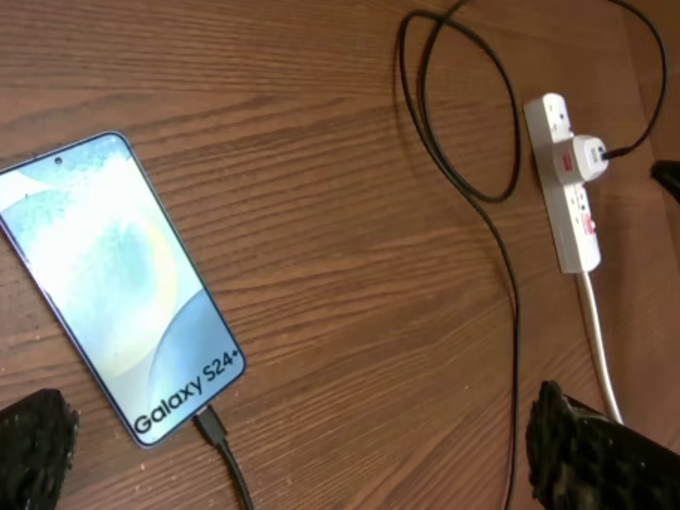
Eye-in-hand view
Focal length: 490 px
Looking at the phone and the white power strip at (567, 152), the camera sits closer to the phone.
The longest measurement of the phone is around 0.157 meters.
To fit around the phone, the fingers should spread 0.072 meters.
